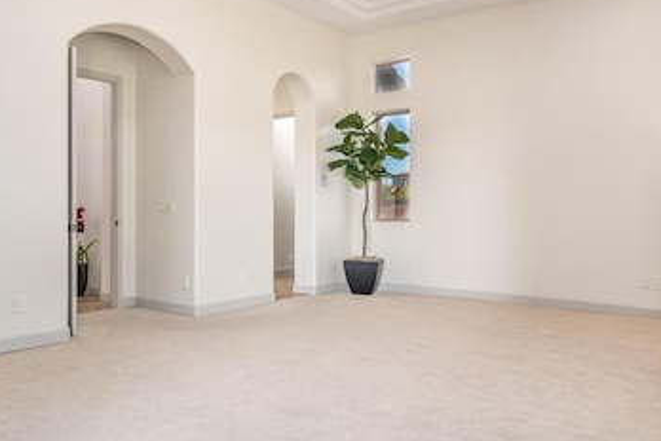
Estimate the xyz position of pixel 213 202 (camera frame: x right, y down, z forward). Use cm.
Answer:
(-122, -19, 614)

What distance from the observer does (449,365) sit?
4199 mm

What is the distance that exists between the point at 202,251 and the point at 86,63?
233cm

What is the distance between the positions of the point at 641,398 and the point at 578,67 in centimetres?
414

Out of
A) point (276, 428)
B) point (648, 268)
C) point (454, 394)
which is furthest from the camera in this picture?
point (648, 268)

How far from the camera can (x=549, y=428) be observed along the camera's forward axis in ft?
9.94

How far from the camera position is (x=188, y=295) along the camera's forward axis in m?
6.01

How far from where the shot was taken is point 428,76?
7.63 m

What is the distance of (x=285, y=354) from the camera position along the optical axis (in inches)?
176

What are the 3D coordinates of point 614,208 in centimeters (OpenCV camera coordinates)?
(288, -13, 640)

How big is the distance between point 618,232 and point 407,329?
257 cm

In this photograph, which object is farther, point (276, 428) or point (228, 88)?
point (228, 88)

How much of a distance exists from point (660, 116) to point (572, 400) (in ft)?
12.5

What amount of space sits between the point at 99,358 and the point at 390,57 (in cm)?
542

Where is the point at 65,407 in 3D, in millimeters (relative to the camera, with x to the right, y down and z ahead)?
(-1428, 1003, 3146)

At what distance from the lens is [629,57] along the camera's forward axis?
632cm

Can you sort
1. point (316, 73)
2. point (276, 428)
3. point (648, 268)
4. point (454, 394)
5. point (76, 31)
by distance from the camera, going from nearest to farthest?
point (276, 428) < point (454, 394) < point (76, 31) < point (648, 268) < point (316, 73)

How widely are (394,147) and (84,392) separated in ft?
16.6

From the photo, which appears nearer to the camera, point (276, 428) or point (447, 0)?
point (276, 428)

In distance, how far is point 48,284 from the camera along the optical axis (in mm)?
4625

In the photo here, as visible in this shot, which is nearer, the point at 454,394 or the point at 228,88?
the point at 454,394

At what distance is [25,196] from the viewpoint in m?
4.47

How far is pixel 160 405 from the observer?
3.23 m
